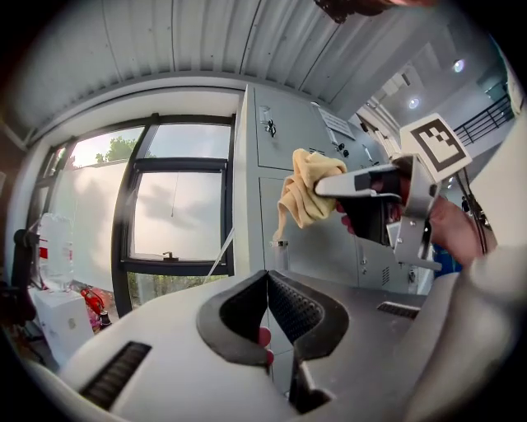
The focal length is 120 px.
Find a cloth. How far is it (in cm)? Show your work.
Pixel: (304, 194)
Opposite edges: (282, 192), (335, 207)
Apparent size = √((335 - 282)² + (207 - 192)²) = 55 px
Real size ≈ 8.7 cm
Distance = focal length × real size / apparent size = 120 × 8.7 / 55 = 19.0 cm
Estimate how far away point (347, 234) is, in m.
0.32
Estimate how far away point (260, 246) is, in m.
0.24
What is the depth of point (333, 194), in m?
0.14
